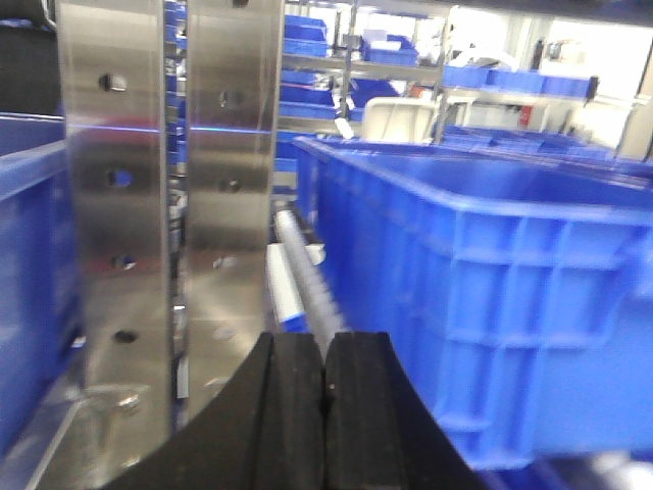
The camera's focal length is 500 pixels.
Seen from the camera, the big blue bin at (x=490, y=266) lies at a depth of 275mm.
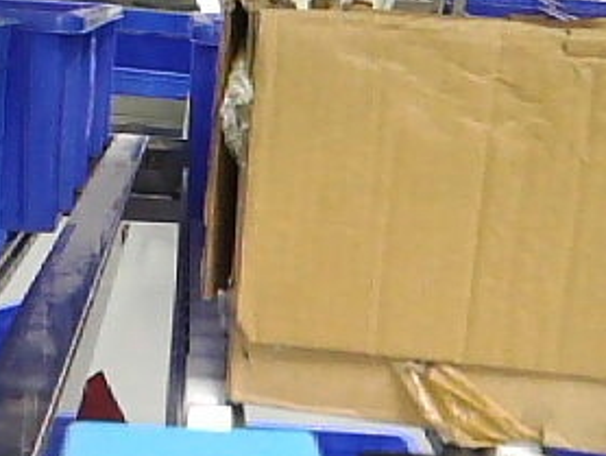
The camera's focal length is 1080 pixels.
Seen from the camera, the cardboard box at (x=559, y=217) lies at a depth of 491mm.
